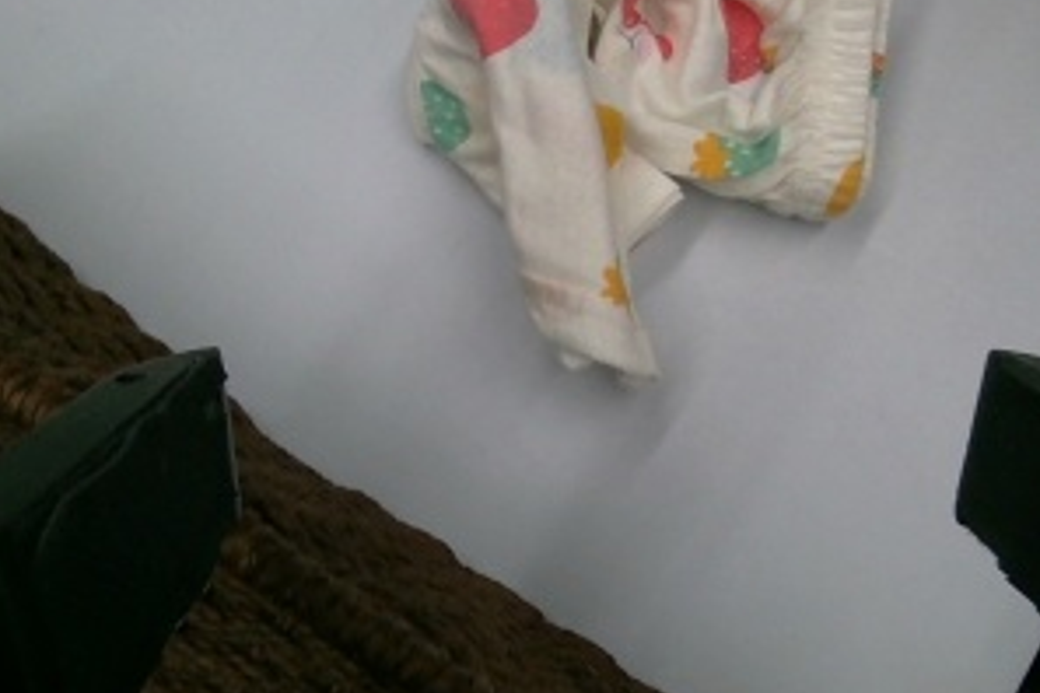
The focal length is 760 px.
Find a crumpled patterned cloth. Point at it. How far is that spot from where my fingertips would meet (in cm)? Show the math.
Where the fingertips would meet: at (607, 378), depth ≈ 11.2 cm
Crumpled patterned cloth: at (639, 103), depth ≈ 22.1 cm
Forward = object depth - fingertip depth = 22.1 - 11.2 = 10.9 cm
Right of the fingertips ≈ 1.9 cm
Down from the fingertips ≈ -7.8 cm
Straight-line distance = √(forward² + right² + down²) = √(10.9² + 1.9² + (-7.8)²) = 13.5 cm
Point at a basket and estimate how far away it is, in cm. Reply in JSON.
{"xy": [12, 379], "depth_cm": 11.2}
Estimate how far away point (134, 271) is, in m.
0.248
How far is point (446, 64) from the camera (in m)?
0.226
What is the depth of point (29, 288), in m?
0.199
